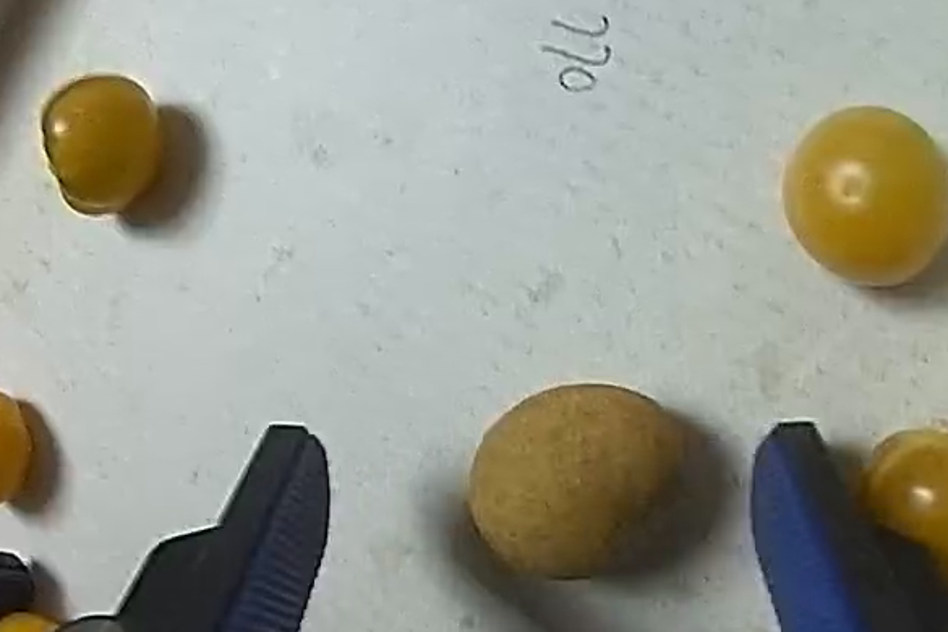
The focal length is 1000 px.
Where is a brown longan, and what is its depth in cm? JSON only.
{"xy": [579, 499], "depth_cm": 11.2}
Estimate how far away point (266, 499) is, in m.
0.100
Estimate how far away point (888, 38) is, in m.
0.130
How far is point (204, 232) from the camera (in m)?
0.160
